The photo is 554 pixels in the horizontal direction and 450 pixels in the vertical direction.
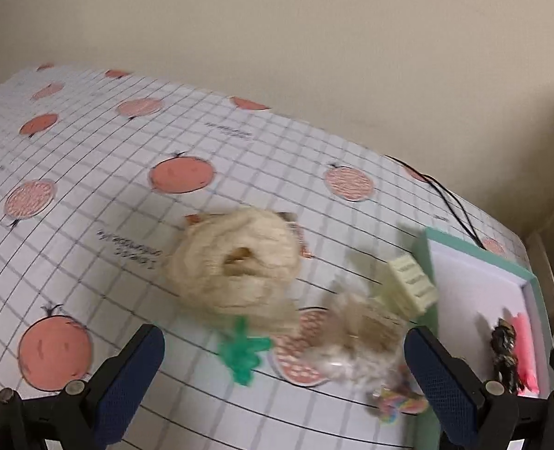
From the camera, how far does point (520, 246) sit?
37.8cm

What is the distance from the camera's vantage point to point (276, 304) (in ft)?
0.556

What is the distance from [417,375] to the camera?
0.086 meters

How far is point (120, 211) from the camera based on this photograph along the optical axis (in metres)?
0.241

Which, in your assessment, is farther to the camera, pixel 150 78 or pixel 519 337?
pixel 150 78

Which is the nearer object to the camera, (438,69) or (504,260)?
(504,260)

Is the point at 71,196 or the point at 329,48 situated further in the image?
the point at 329,48

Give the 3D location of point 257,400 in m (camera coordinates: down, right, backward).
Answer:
(0.118, -0.014, -0.165)

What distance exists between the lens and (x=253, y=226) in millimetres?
184

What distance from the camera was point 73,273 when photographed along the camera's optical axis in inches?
7.45

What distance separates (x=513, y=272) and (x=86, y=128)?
2.041 ft

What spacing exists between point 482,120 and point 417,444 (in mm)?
481

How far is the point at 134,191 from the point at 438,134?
0.471m

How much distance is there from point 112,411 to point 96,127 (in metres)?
0.379

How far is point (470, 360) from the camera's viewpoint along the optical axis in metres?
0.211

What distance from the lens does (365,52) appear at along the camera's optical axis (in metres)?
0.379

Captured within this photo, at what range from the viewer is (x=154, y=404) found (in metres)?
0.147

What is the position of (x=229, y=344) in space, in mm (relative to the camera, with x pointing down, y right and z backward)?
(74, -30, -164)

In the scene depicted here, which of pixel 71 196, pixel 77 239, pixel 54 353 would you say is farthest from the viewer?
pixel 71 196

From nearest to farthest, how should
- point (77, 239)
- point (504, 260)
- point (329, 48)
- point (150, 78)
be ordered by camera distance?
point (77, 239) → point (504, 260) → point (329, 48) → point (150, 78)

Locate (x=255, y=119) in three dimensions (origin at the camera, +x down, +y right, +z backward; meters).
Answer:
(-0.154, -0.032, -0.396)

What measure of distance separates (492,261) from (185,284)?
1.164 ft

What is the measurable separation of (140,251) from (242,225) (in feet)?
0.328
